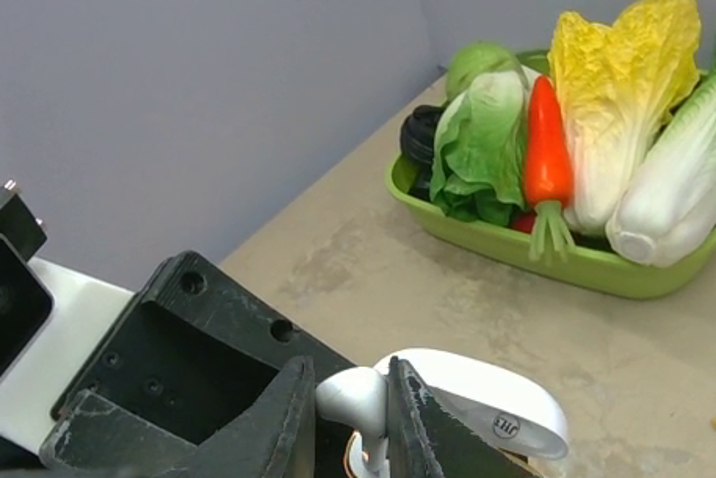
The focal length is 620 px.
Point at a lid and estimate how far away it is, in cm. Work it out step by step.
Position in the image: (505, 406)
Edges: (413, 348), (567, 449)
Apparent span = √((567 − 413)² + (449 − 348)²) = 184 px
Physical span ≈ 4.5 cm
Distance from the camera = focal length × physical span ÷ apparent span = 620 × 4.5 ÷ 184 = 15.2 cm
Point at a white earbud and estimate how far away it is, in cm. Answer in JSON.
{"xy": [351, 398], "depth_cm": 14.2}
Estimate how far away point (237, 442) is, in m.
0.091
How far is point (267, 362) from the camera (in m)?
0.187
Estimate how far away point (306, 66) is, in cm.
81.8
